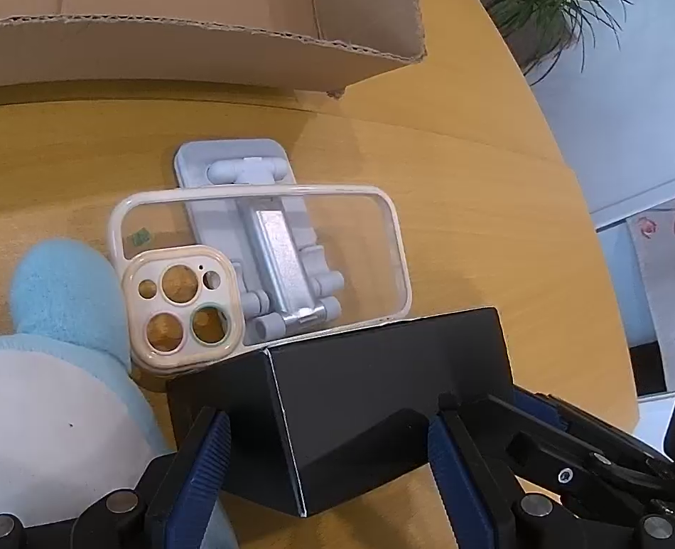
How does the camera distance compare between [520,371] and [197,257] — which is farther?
[520,371]

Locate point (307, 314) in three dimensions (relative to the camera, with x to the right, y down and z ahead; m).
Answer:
(-0.015, 0.020, 0.221)

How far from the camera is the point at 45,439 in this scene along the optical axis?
10.0 cm

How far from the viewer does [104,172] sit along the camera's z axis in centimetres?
21.3

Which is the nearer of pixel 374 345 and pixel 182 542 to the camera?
pixel 182 542

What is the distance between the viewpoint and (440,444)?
0.106 metres

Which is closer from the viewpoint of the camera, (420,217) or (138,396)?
(138,396)

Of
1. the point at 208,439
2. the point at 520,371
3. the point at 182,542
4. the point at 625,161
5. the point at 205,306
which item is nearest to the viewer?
the point at 182,542

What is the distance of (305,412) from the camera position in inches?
4.44

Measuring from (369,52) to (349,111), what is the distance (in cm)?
13.1

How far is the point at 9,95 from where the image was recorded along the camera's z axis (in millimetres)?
183

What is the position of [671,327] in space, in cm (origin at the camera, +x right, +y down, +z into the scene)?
(151.8, 21.0, 156.8)

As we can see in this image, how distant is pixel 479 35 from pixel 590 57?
48.36 inches

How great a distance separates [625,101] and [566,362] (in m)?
1.523

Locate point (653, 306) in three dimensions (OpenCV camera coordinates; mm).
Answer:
(1418, 119, 1606)

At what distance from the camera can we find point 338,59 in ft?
0.727

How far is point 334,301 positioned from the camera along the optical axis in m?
0.238

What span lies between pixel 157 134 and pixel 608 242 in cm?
195.6

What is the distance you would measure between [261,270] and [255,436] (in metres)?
0.113

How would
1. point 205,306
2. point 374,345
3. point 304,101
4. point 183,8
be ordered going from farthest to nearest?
point 304,101
point 183,8
point 205,306
point 374,345

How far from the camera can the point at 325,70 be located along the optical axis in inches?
9.40

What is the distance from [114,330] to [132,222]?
0.072 metres

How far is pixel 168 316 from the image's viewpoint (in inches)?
7.27
